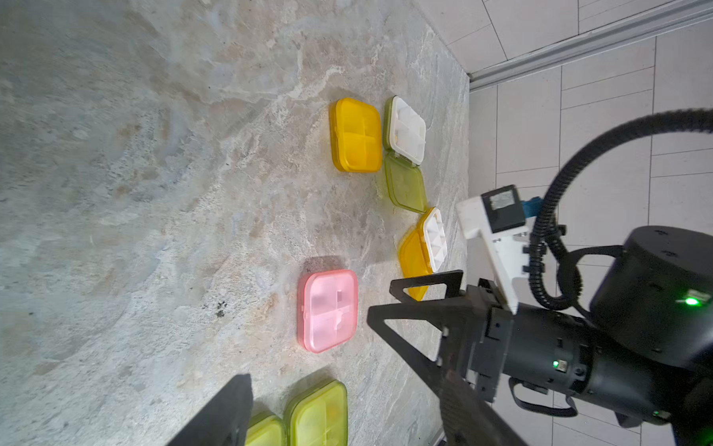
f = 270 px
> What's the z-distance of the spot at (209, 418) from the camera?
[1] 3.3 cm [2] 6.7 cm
[2] 6.7 cm
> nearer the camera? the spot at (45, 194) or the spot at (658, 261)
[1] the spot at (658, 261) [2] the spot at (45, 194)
[2] the spot at (45, 194)
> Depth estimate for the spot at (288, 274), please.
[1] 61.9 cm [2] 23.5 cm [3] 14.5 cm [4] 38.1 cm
[2] 23.5 cm
